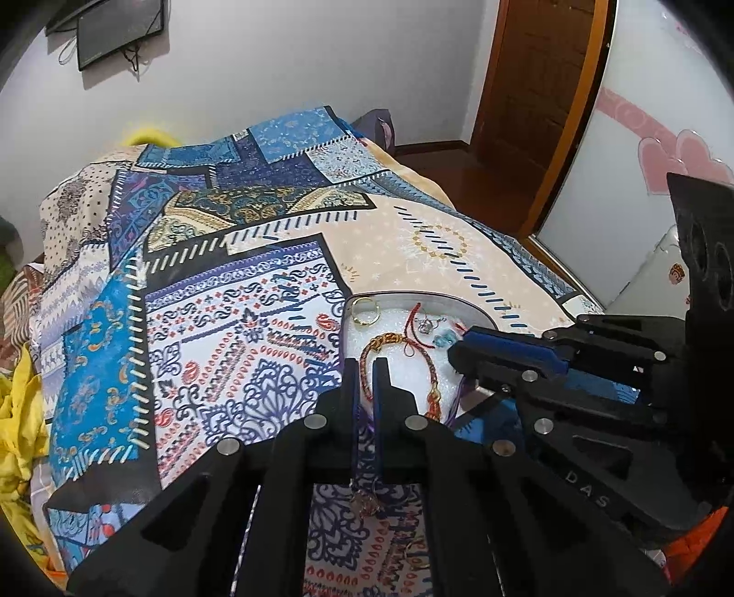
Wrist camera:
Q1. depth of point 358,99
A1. 1.250 meters

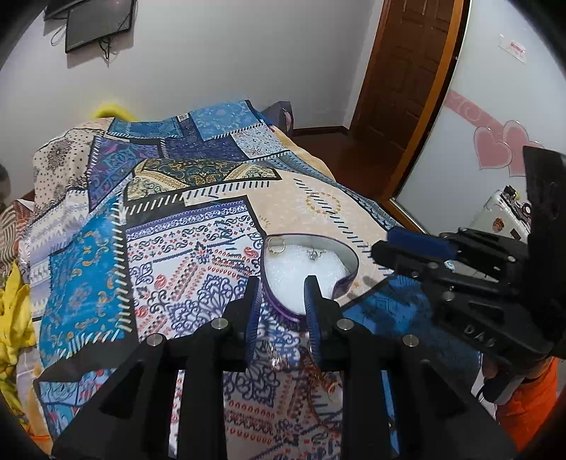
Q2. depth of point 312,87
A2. 1.503 meters

